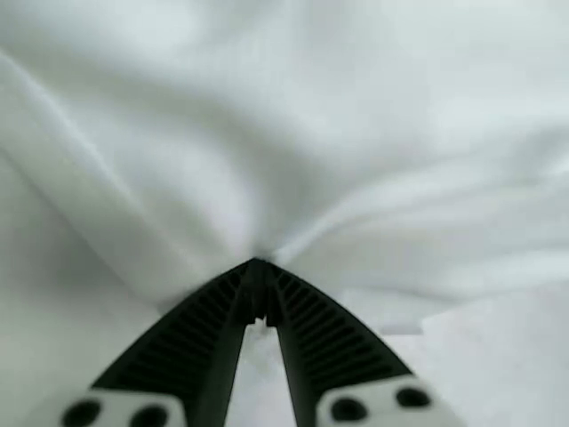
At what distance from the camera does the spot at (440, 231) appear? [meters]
0.117 meters.

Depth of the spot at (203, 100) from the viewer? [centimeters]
8.6 centimeters.

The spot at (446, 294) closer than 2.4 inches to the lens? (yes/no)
No.

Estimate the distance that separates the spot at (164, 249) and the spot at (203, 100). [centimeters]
3.9 centimeters.

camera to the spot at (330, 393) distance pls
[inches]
3.0 inches.

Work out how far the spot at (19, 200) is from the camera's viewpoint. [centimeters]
10.2 centimeters.

